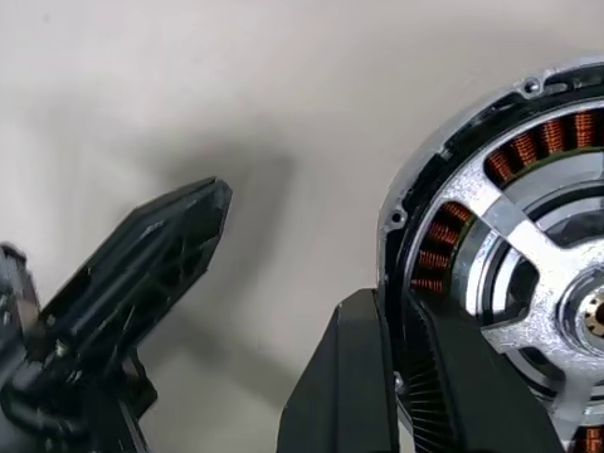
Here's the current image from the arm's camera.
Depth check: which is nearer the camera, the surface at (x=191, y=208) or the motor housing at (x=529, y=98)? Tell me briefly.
Pretty sure it's the motor housing at (x=529, y=98).
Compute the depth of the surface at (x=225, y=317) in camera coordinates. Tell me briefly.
Around 8.4 inches.
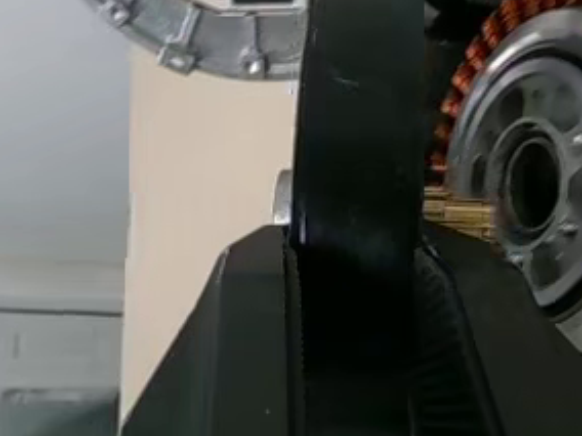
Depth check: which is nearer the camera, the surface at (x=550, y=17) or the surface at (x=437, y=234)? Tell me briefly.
Pretty sure it's the surface at (x=437, y=234).
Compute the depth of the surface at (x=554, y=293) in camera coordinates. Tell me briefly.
Around 5.1 inches.
